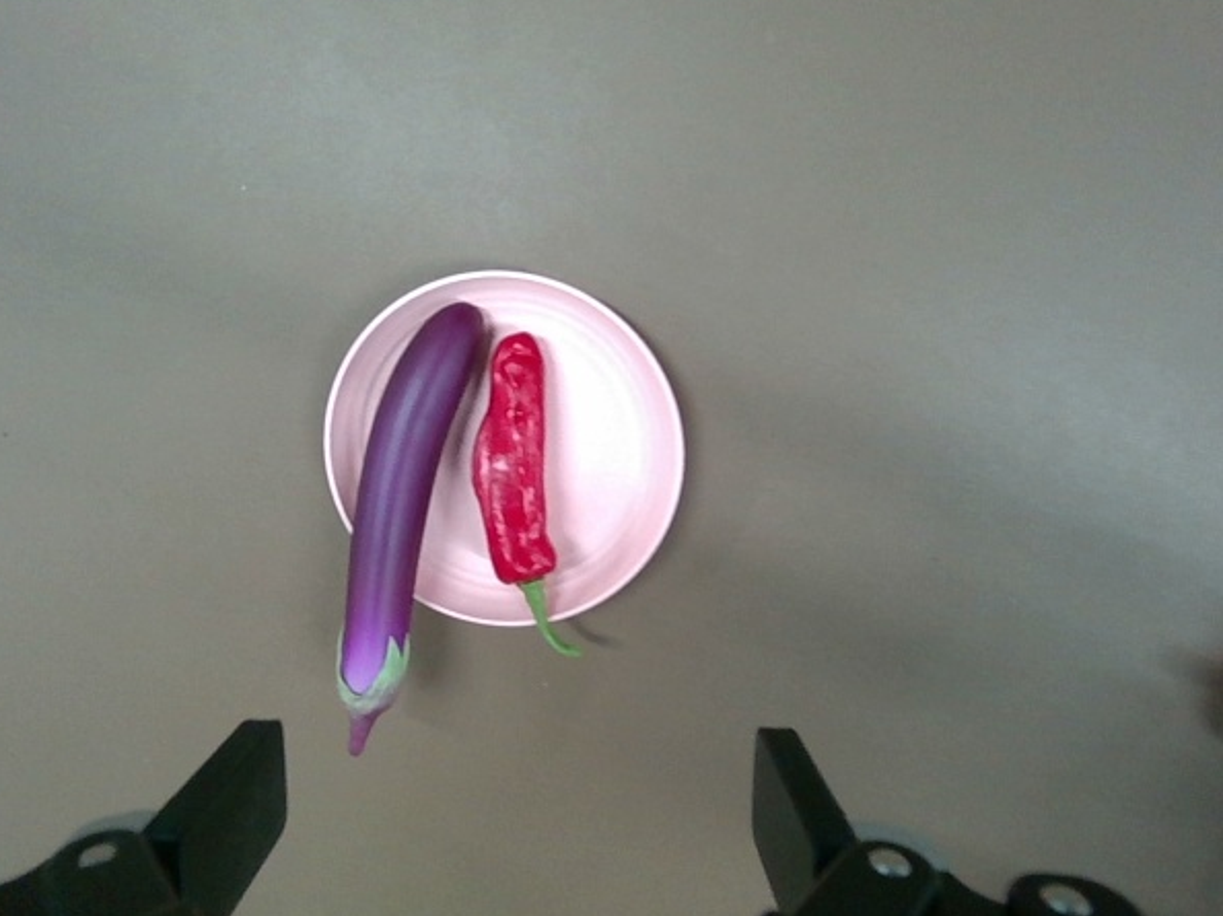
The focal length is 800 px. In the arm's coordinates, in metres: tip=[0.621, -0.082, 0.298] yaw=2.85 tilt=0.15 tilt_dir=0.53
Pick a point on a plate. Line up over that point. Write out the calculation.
Plate: pixel (618, 466)
Where the gripper would land: (604, 480)
Offset right in the picture ≈ 0.008 m
Offset up in the picture ≈ 0.008 m
Picture right, in the arm's axes = (cos(yaw), sin(yaw)) = (cos(2.85), sin(2.85)) = (-0.958, 0.287)
Picture up, in the arm's axes = (-sin(yaw), cos(yaw)) = (-0.287, -0.958)
Move = offset right · picture right + offset up · picture up = 0.008 · (-0.958, 0.287) + 0.008 · (-0.287, -0.958) = (-0.010, -0.005) m
Target = tip + move = (0.621, -0.082) + (-0.010, -0.005) = (0.611, -0.087) m
Length of the move = √((-0.010)² + (-0.005)²) = 0.011 m
Already lined up (within 0.02 m)? 0.011 < 0.02, so yes
